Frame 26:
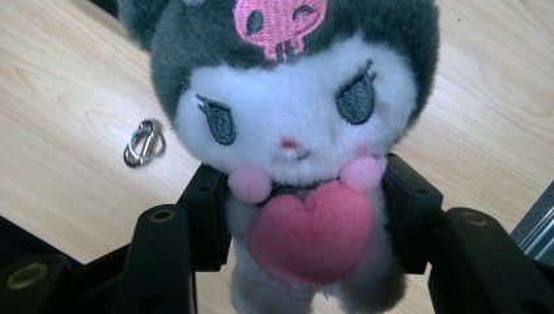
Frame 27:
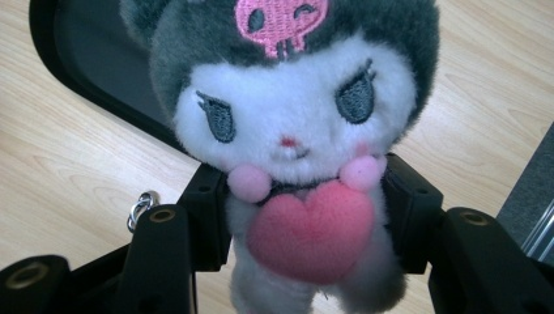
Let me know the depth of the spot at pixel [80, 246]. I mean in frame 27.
Estimated at 12.6 inches.
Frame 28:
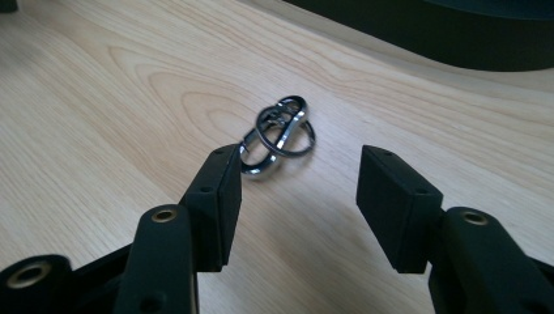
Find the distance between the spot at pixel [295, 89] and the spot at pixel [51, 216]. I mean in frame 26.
I'd say 13.0 inches.
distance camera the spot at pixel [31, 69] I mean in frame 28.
I'd say 7.5 inches.
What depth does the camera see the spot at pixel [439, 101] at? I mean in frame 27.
It's about 11.7 inches away.
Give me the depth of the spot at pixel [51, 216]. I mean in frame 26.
Estimated at 11.2 inches.
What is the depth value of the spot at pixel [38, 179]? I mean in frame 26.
11.0 inches.
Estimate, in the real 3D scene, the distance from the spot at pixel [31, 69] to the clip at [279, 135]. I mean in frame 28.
Close to 7.2 inches.
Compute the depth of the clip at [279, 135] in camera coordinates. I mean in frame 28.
It's 5.2 inches away.
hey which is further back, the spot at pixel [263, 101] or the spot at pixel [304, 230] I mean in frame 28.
My answer is the spot at pixel [263, 101].
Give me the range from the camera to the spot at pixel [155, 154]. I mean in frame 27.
Its depth is about 12.2 inches.
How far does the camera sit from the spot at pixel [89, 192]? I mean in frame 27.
The camera is 12.4 inches from the spot at pixel [89, 192].
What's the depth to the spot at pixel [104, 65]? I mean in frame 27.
Around 12.0 inches.
